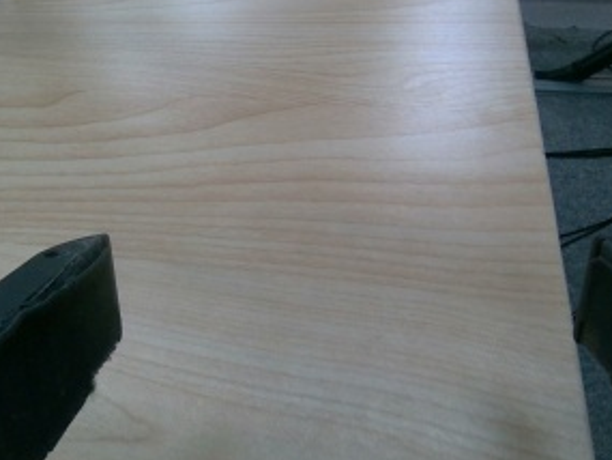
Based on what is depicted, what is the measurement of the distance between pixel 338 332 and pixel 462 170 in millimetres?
76

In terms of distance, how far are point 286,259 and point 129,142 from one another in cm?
8.9

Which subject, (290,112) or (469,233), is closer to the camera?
(469,233)

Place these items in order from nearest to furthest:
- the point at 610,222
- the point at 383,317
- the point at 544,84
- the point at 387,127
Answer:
the point at 383,317 → the point at 387,127 → the point at 610,222 → the point at 544,84

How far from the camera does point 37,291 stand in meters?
0.067

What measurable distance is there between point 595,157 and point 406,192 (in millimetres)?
1122

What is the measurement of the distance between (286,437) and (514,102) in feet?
0.504

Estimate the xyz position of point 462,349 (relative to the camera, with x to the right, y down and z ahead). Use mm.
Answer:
(42, 32, 124)

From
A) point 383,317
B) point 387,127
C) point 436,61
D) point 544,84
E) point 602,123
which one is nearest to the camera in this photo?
point 383,317

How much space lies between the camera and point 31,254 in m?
0.154

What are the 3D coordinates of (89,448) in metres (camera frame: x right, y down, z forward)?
(-0.053, 0.054, 0.115)

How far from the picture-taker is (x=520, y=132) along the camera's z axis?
0.175m

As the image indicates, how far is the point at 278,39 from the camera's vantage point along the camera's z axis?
0.754ft

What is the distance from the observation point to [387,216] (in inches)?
6.07

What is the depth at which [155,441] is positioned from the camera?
115 mm

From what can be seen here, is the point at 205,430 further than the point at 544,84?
No

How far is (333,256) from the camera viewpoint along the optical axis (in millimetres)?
146

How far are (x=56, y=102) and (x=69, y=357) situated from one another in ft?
0.576

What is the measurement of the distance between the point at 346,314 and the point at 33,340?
0.085 m

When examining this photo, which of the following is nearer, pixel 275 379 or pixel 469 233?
pixel 275 379

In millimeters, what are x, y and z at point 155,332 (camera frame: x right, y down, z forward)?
(-43, 29, 134)

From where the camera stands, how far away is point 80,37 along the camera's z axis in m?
0.247

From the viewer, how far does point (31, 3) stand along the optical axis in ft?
0.916
